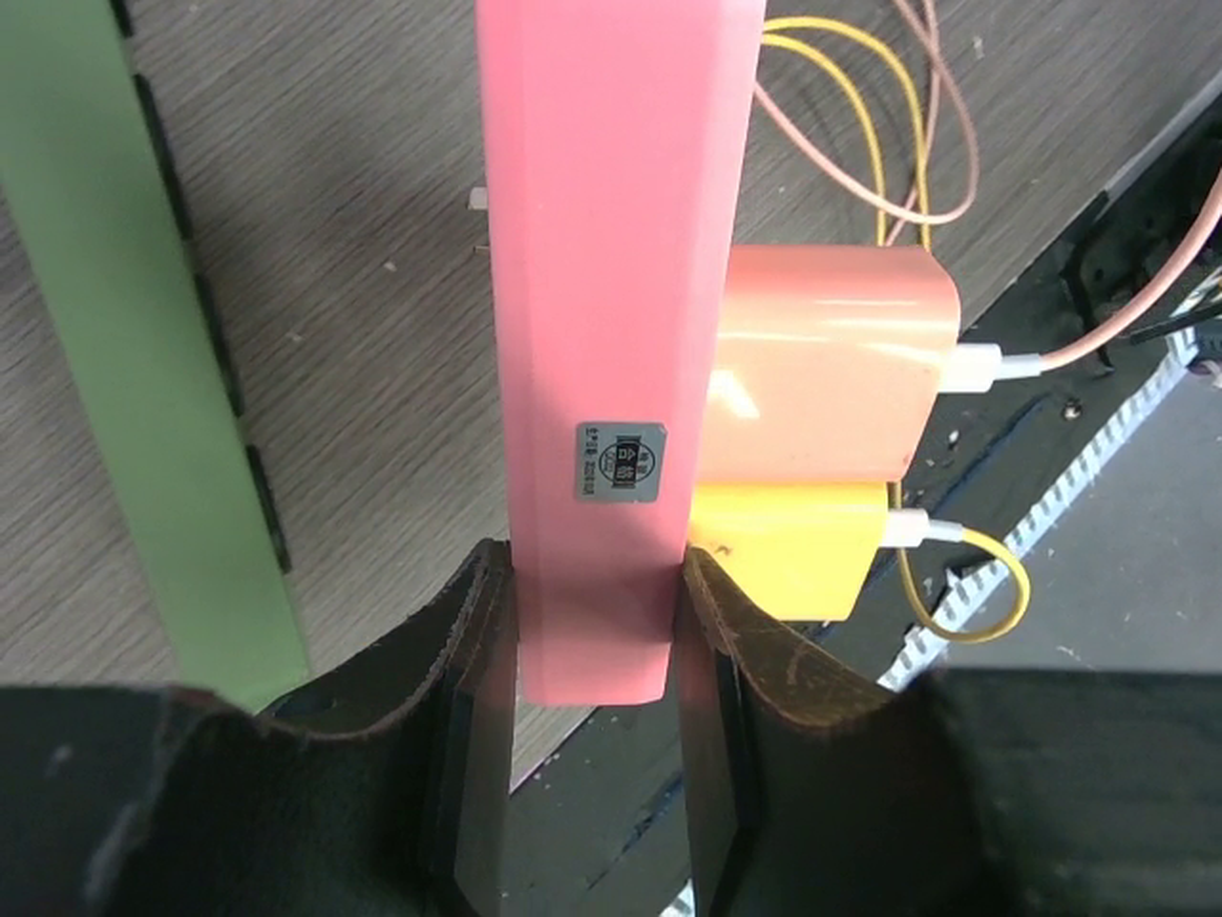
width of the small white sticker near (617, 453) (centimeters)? Side to side, the width of the small white sticker near (617, 453) is about 1.3 cm.
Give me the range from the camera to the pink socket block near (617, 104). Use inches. The range from the camera to the pink socket block near (617, 104) is 3.2 in.
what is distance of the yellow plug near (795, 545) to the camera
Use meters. The camera sees the yellow plug near (795, 545) at a depth of 0.150 m.
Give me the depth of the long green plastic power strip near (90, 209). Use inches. The long green plastic power strip near (90, 209) appears at a camera distance of 6.0 in.
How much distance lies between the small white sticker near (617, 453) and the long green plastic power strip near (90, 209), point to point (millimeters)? As the crow flies, the small white sticker near (617, 453) to the long green plastic power strip near (90, 209) is 127 mm.
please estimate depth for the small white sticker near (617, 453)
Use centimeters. The distance between the lens and the small white sticker near (617, 453) is 11.2 cm.
